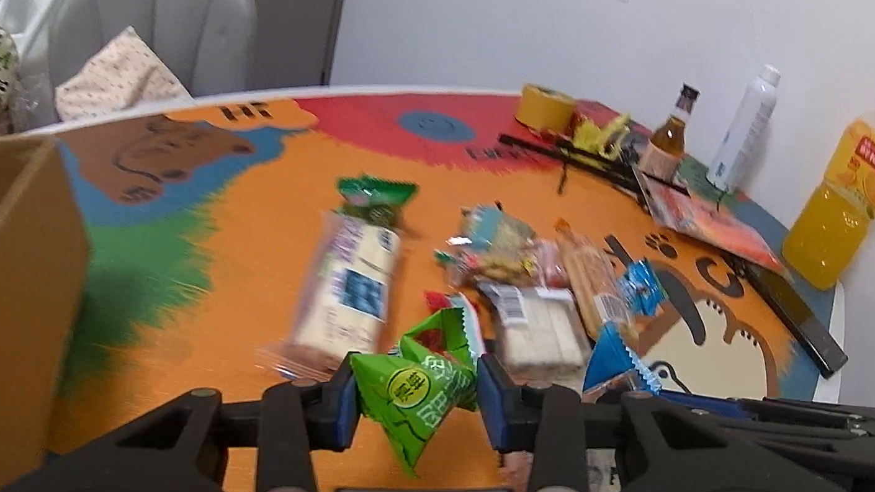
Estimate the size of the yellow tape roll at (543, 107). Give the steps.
True size ~ 7.6 cm
Edge pixels: (519, 102), (572, 118)
Apparent size = sqrt((572 - 519)**2 + (118 - 102)**2) = 55 px
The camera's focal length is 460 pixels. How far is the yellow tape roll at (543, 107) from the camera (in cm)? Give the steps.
Distance from the camera = focal length * true size / apparent size = 460 * 7.6 / 55 = 63.6 cm
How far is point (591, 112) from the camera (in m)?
0.795
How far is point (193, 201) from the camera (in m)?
0.321
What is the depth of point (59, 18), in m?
0.624
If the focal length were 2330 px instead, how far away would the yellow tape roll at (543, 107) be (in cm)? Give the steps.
Distance from the camera = focal length * true size / apparent size = 2330 * 7.6 / 55 = 322.0 cm
